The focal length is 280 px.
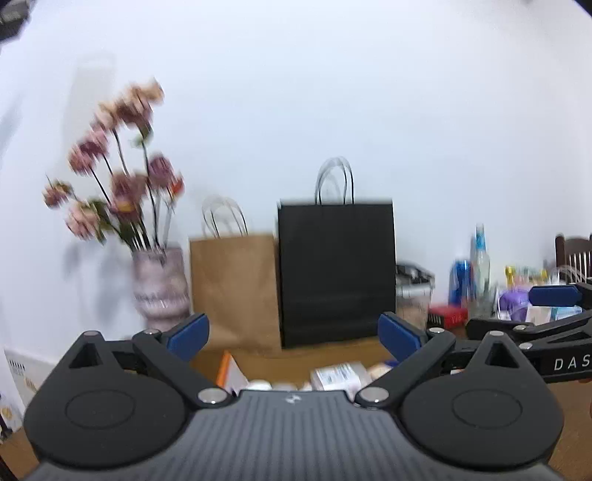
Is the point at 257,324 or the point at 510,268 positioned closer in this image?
the point at 257,324

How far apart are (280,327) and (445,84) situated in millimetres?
905

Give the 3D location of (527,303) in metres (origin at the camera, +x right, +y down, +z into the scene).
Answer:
(0.536, 0.132, 0.458)

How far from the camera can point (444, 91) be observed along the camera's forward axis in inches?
27.72

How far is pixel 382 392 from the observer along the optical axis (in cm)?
6.0

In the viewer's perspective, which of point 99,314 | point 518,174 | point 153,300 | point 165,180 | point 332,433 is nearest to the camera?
point 332,433

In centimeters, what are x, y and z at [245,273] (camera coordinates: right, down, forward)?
(-11.0, 5.9, 61.2)

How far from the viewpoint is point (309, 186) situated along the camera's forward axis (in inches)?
26.83

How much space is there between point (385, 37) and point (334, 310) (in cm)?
86.2

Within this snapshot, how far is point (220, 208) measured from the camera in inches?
26.15

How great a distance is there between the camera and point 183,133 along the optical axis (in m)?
0.646

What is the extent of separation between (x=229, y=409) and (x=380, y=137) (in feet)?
2.506

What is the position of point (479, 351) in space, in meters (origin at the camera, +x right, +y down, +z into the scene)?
(0.062, 0.035, 0.072)

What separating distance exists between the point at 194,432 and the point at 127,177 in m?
0.519

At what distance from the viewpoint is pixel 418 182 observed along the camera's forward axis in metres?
0.707

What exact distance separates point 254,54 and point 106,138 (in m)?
0.489

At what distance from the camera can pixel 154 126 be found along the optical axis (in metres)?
0.637

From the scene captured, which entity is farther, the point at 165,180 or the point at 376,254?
the point at 376,254

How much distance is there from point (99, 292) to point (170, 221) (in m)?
0.314

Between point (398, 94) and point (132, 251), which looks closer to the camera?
point (132, 251)

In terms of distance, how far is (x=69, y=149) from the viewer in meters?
0.610

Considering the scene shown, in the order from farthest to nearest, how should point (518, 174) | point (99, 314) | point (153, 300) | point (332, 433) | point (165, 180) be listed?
point (518, 174) → point (99, 314) → point (153, 300) → point (165, 180) → point (332, 433)

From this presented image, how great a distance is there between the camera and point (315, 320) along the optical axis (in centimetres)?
58.2
